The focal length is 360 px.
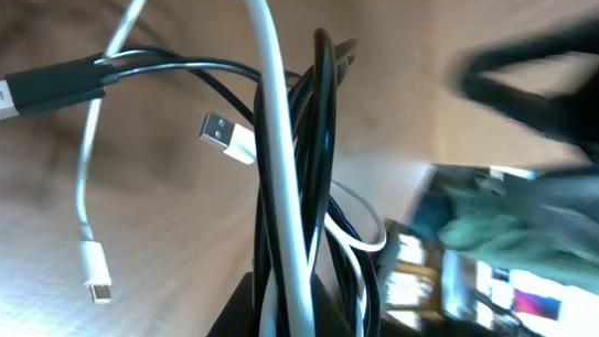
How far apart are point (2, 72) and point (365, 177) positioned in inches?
16.13

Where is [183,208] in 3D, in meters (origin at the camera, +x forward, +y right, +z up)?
(0.222, -0.073, -0.025)

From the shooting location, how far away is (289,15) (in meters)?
0.303

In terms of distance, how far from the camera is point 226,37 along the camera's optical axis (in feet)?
0.794

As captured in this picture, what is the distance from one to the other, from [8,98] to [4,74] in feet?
0.096

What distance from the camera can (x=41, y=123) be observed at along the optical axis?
0.149 m

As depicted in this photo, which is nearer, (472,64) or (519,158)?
(472,64)

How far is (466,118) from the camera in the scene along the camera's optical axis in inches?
31.79

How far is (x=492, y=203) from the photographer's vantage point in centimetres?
141.0

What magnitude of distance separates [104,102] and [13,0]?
0.053 meters

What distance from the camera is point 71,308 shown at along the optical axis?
167 millimetres

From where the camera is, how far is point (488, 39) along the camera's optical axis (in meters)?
0.712

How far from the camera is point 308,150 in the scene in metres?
0.081

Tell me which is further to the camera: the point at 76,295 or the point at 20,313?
the point at 76,295

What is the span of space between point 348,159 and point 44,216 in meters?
0.330

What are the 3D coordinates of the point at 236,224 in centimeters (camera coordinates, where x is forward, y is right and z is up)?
(26.8, -4.7, -4.2)

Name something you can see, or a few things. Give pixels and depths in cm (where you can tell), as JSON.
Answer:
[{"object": "small white plug", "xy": [98, 291], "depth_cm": 17.4}, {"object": "white cable", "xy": [270, 111]}, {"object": "white USB plug", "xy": [221, 133], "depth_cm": 17.8}]

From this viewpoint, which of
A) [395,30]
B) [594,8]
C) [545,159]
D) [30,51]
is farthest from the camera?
[545,159]
